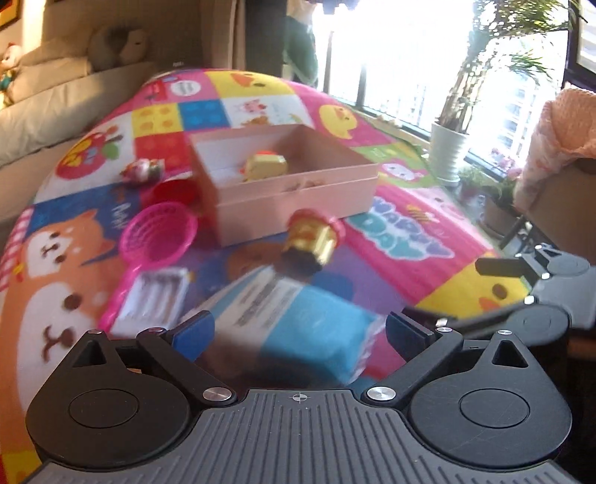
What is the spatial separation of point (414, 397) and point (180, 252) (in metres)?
0.211

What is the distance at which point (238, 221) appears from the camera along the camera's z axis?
26.1cm

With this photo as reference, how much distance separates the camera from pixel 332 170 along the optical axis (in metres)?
0.282

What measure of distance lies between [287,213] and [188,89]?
1.479 ft

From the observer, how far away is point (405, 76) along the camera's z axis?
6.802 ft

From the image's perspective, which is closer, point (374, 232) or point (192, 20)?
point (374, 232)

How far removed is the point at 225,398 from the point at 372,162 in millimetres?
307

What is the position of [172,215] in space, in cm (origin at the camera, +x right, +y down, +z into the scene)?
(-12.4, -3.0, 25.3)

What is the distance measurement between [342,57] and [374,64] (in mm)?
455

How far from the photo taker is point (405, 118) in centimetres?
227.2

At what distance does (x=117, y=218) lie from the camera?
29.8 centimetres

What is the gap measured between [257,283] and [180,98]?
0.505 meters

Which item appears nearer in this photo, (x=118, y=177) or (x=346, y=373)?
(x=346, y=373)

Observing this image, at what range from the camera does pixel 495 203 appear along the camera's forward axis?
129.0 cm

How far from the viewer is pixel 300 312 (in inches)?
6.46

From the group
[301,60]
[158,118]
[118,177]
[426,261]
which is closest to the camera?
[426,261]

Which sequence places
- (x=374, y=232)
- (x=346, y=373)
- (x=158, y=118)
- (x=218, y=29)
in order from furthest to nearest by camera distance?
(x=218, y=29)
(x=158, y=118)
(x=374, y=232)
(x=346, y=373)

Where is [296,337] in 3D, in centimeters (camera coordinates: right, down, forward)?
(-0.2, 5.1, 15.1)

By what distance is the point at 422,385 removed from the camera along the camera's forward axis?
6.7 centimetres

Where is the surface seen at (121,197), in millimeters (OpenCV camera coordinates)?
(-252, -70, 336)

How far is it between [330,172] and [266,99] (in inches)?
15.49

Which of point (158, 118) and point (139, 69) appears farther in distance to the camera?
point (139, 69)

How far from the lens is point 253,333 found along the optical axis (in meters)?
0.153
